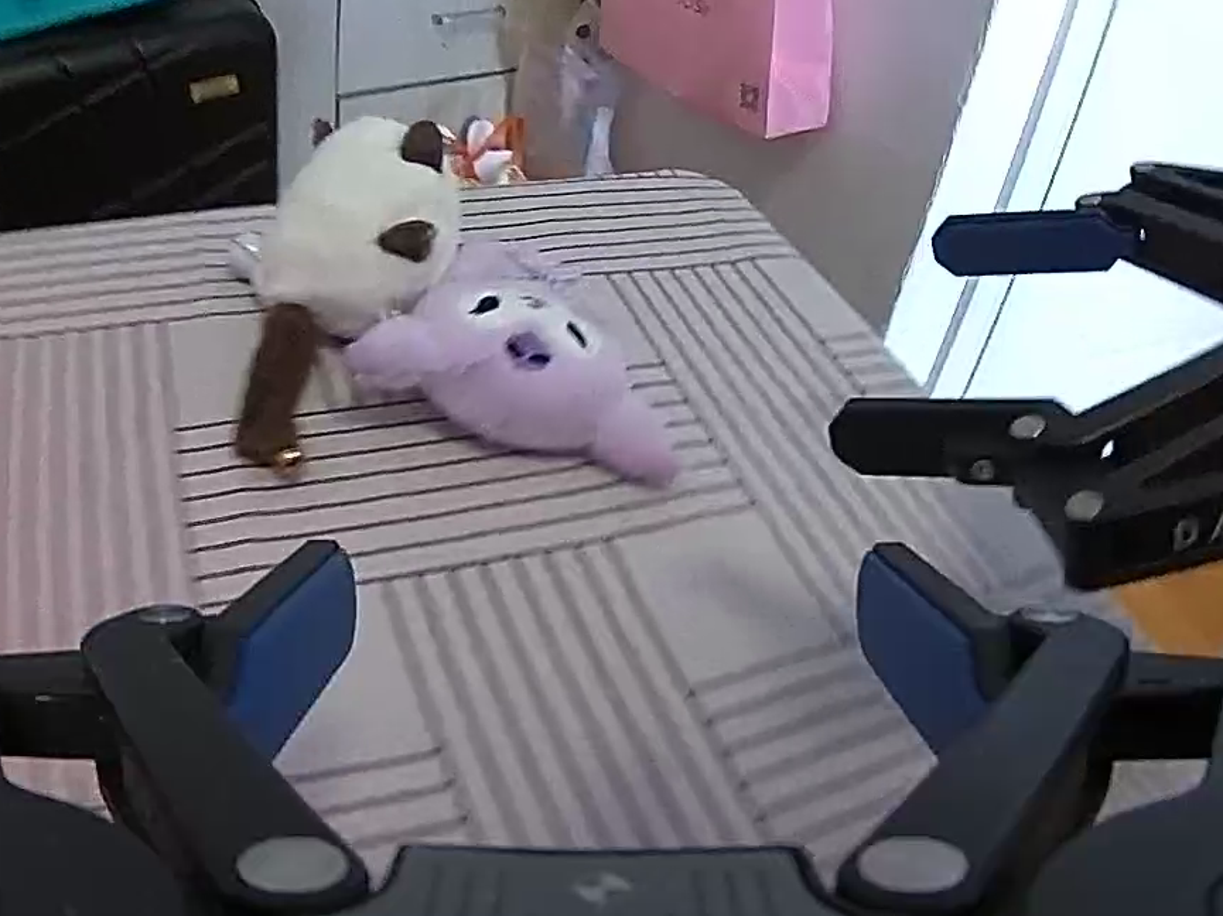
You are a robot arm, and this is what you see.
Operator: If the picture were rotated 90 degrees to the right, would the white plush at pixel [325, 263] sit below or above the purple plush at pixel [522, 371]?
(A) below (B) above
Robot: (B) above
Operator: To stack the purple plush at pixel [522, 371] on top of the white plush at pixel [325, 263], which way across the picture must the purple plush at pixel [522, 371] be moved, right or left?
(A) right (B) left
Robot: (B) left
